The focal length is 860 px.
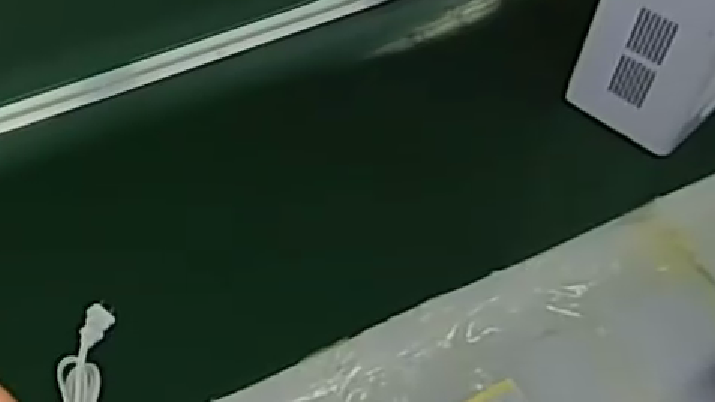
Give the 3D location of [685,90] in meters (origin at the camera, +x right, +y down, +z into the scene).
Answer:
(0.344, -0.120, 0.972)

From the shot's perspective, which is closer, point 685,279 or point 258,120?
point 685,279

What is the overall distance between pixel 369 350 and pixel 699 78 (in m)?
0.456

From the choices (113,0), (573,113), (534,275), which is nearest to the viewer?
(534,275)

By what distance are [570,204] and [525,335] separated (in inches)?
11.20

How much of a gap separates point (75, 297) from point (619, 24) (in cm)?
66.2

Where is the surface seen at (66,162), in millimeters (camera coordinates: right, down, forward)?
(-347, -44, 993)

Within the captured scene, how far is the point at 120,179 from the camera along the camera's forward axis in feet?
3.350

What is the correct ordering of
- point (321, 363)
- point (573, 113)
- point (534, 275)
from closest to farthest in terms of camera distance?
point (321, 363) → point (534, 275) → point (573, 113)

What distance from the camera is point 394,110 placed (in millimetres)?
1108

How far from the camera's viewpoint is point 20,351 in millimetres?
893

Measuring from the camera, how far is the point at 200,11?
1.453 m

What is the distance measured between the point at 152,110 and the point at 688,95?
1.976ft

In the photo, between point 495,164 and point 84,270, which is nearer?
point 84,270

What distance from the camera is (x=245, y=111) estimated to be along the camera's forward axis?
1.082 m

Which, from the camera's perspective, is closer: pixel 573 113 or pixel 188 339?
pixel 188 339

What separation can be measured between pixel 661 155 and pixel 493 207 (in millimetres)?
198

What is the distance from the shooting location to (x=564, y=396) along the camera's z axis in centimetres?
82.9

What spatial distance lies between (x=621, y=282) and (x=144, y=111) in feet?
1.833

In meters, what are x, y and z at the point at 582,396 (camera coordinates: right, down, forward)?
(0.194, 0.170, 0.819)

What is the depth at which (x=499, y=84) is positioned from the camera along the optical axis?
109.4 cm

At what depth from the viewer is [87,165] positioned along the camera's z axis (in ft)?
3.283

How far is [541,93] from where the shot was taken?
1.084 m
